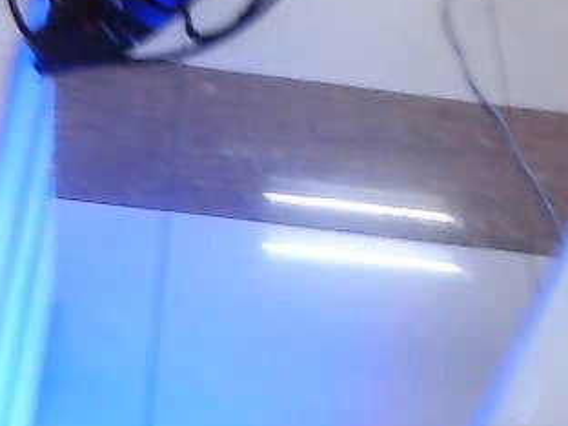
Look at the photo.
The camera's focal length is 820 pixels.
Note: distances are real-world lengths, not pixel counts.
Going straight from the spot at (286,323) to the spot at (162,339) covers 7.6 in.
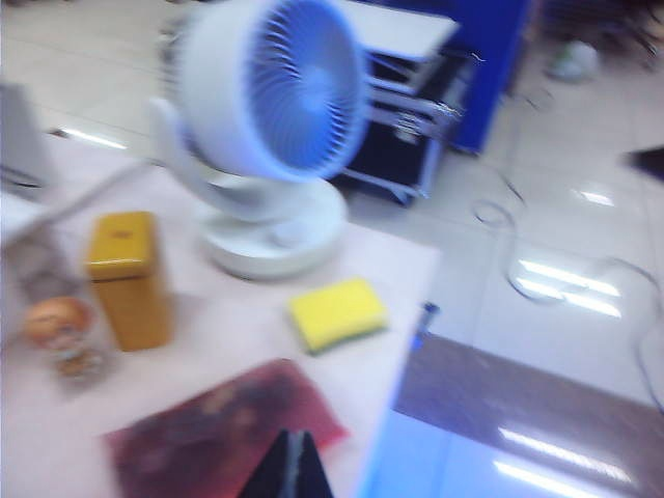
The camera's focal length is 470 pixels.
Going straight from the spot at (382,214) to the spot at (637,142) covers 64.5 in.
